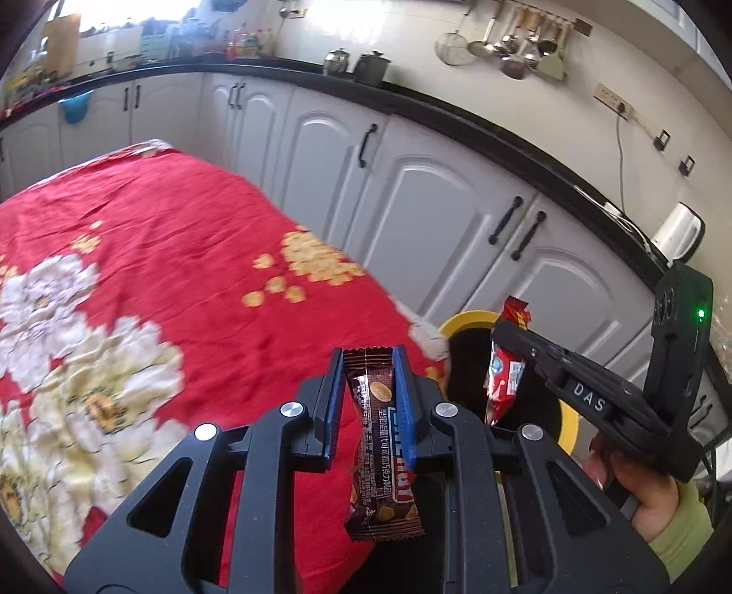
**I want to know how far the spot at (379, 128) is from the camera. In cm, please. Format: JSON**
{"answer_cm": 63.7}

**So how far away from us is the spot at (261, 372) in this picture (cm)? Format: JSON**
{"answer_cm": 19.5}

**which one is more distant the spot at (378, 99) or the spot at (303, 77)
Format: JSON**
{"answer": "spot at (303, 77)"}

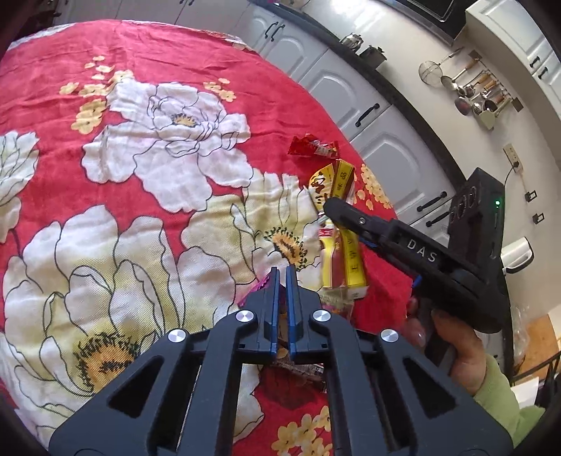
**I want to know how far the spot at (377, 291) is from the camera. In cm, please. Format: JSON**
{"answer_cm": 22.4}

**So how far away from us is the spot at (213, 127) in this picture (cm)? Format: JSON**
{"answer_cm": 18.8}

**which one is more distant the spot at (308, 43) or the spot at (288, 70)
Format: JSON**
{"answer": "spot at (288, 70)"}

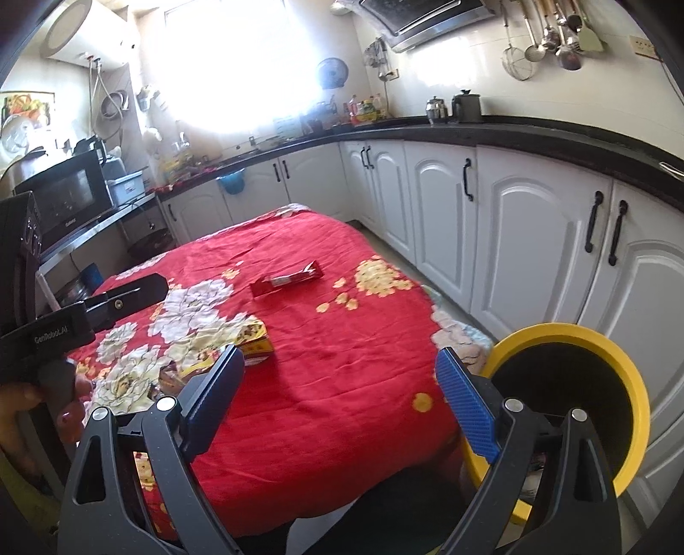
**I want to know how far the spot at (426, 309) is from the camera. In cm, please. Format: JSON**
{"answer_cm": 28.9}

**So how far away from us is the spot at (253, 80) in this picture (cm)? Format: JSON**
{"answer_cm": 162.5}

**which one is more distant the spot at (123, 314) or the spot at (342, 182)
Format: JSON**
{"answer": "spot at (342, 182)"}

